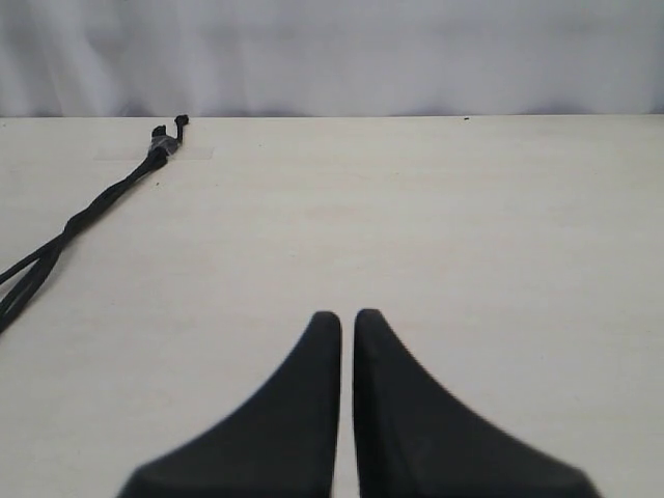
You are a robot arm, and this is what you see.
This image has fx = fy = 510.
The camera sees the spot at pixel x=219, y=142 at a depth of 0.639 metres.
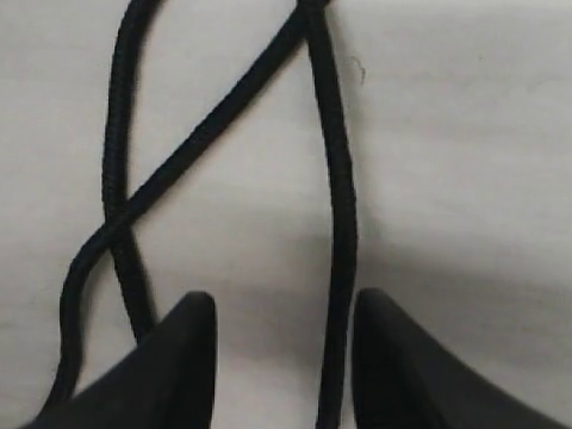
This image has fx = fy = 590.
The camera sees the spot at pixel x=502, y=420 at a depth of 0.072 metres.
